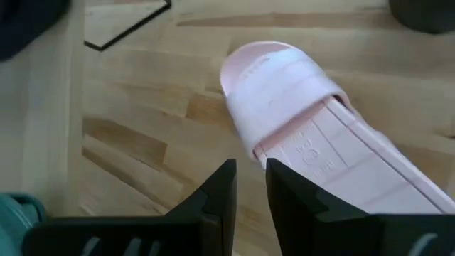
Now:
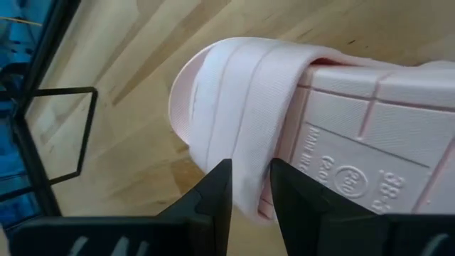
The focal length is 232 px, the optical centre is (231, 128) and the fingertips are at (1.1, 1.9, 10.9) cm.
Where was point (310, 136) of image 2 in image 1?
[308, 127]
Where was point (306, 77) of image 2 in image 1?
[327, 99]
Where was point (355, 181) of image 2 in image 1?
[313, 157]
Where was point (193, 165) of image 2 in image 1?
[209, 104]
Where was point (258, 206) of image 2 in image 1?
[253, 148]
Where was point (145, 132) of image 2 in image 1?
[189, 60]
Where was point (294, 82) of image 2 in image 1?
[319, 99]
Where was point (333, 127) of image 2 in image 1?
[322, 129]
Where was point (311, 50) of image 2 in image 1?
[336, 88]
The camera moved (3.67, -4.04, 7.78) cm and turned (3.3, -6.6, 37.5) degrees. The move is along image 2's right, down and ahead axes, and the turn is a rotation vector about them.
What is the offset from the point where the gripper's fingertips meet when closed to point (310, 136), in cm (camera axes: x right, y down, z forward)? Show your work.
Match in image 1: (308, 127)
Lens distortion: small
With the camera's turn undone = (308, 127) rotated by (-3.3, 6.6, -37.5) degrees = (323, 83)
Shift in y = 83 - 136 = -53 px
Pixels from centre = 83 - 128 = -45 px
Depth = (focal length * move down - pixels from centre * move ahead) / shift = (232 * (-4.04) - (-45) * 7.78) / (-53) = (-937.28 - (-350.1)) / (-53) = -587.18 / (-53) = 11.1 cm
Right of the camera = (x - centre x) * depth / focal length = (310 - 231) * 11.1 / 232 = 3.8 cm
Down from the camera = (y - centre y) * depth / focal length = (136 - 128) * 11.1 / 232 = 0.4 cm
From the fingertips = (right, down, depth) - fingertips = (3.8, 0.4, 11.1) - (1.1, 1.9, 10.9) = (2.7, -1.5, 0.2) cm
Between the fingers? maybe
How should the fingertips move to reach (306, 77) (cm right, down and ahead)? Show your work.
Match in image 1: (327, 99)
Lens distortion: small
With the camera's turn undone = (327, 99) rotated by (-3.3, 6.6, -37.5) degrees = (321, 48)
Shift in y = 48 - 77 = -29 px
Pixels from centre = 48 - 128 = -80 px
Depth = (focal length * move down - pixels from centre * move ahead) / shift = (232 * (-4.04) - (-80) * 7.78) / (-29) = (-937.28 - (-622.4)) / (-29) = -314.88 / (-29) = 10.9 cm
Right of the camera = (x - centre x) * depth / focal length = (306 - 231) * 10.9 / 232 = 3.5 cm
Down from the camera = (y - centre y) * depth / focal length = (77 - 128) * 10.9 / 232 = -2.4 cm
From the fingertips = (right, down, depth) - fingertips = (3.5, -2.4, 10.9) - (1.1, 1.9, 10.9) = (2.4, -4.3, 0.0) cm
Between the fingers? no
